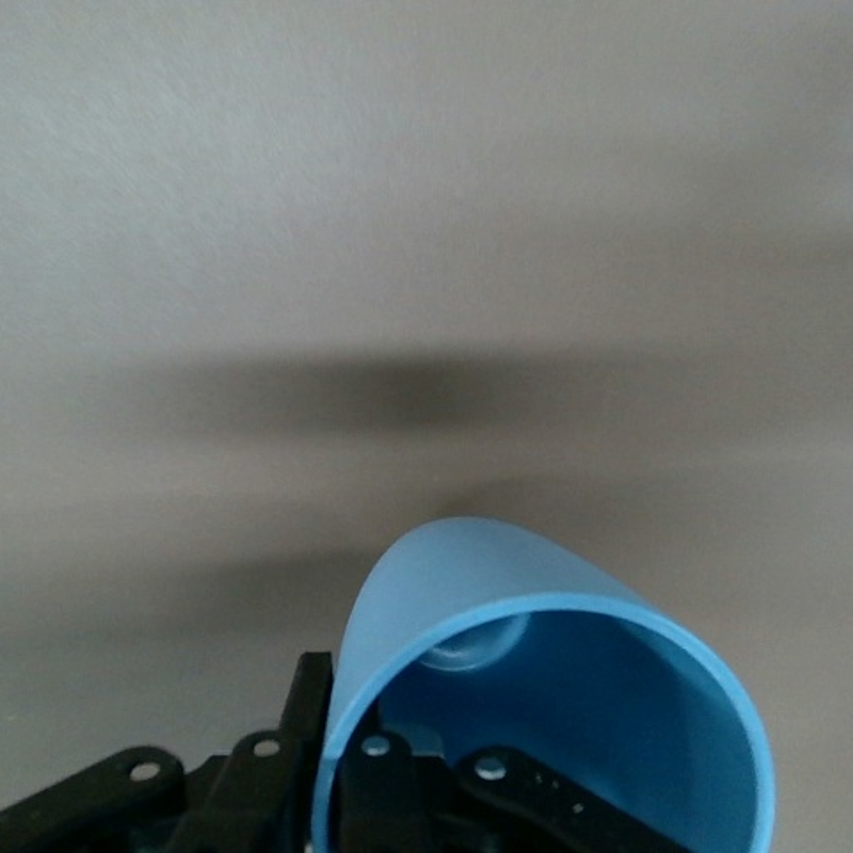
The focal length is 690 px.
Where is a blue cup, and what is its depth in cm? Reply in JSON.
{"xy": [487, 638], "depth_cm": 23.6}
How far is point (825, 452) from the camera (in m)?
0.284
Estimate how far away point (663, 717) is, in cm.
15.9
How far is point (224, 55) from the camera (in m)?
0.226
